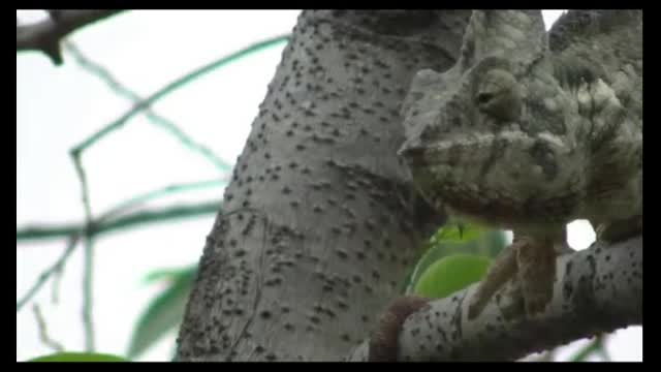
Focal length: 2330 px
nearest to cam (the tree branch at (503, 321)|the tree trunk at (354, 209)):
the tree branch
